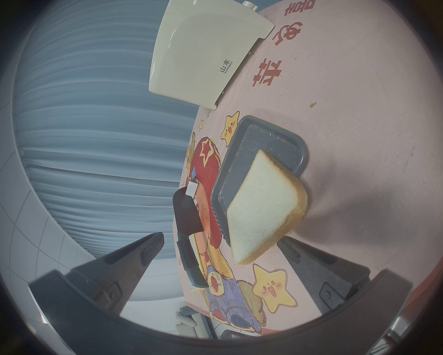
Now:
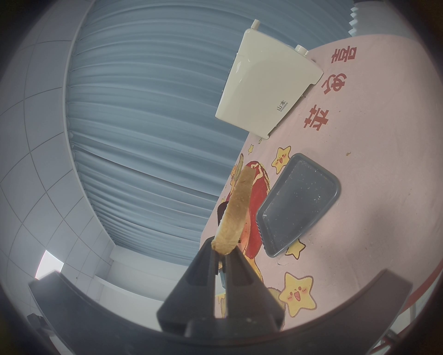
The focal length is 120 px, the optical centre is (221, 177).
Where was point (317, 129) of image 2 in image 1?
[268, 84]
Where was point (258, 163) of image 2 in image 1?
[208, 139]
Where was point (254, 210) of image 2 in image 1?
[209, 193]
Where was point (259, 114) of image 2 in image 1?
[200, 79]
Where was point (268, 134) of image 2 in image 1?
[216, 104]
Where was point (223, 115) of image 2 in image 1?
[156, 88]
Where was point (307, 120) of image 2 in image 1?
[256, 77]
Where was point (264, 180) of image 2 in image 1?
[215, 157]
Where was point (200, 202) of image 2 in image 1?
[165, 192]
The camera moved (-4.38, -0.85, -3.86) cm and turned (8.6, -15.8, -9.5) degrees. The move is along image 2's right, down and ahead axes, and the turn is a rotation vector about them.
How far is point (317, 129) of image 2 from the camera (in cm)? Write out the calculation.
In image 1: (268, 84)
Lens distortion: too large to triangulate
Estimated depth ≈ 15.1 cm
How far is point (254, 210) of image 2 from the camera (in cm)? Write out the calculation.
In image 1: (209, 193)
Lens distortion: small
Without the rotation = (209, 193) rotated by (-8.6, 15.8, 9.5) degrees = (238, 213)
Disparity in x = 238 - 254 = -16 px
Pixels from centre = 238 - 221 = 17 px
Depth = (focal length * move right - pixels from centre * move ahead) / disparity = (120 * (-4.38) - 17 * (-3.86)) / (-16) = (-525.6 - (-65.62)) / (-16) = -459.98 / (-16) = 28.7 cm
